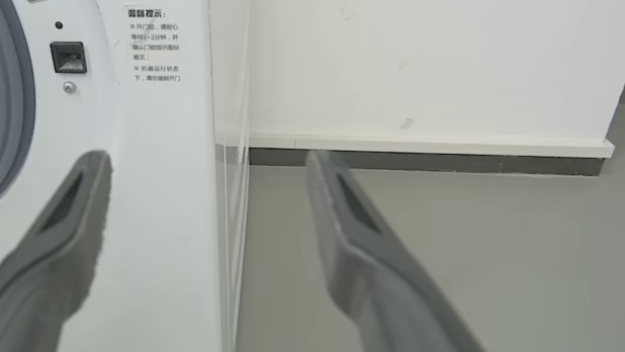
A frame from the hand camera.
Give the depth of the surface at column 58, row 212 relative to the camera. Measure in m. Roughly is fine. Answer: Approximately 0.09 m
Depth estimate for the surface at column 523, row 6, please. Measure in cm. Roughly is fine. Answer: Approximately 90 cm
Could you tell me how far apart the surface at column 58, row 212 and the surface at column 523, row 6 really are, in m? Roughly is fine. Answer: Approximately 0.95 m
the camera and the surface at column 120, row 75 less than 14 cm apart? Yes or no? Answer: No
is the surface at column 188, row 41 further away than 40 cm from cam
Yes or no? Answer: No
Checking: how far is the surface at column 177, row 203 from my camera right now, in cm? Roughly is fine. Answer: Approximately 36 cm
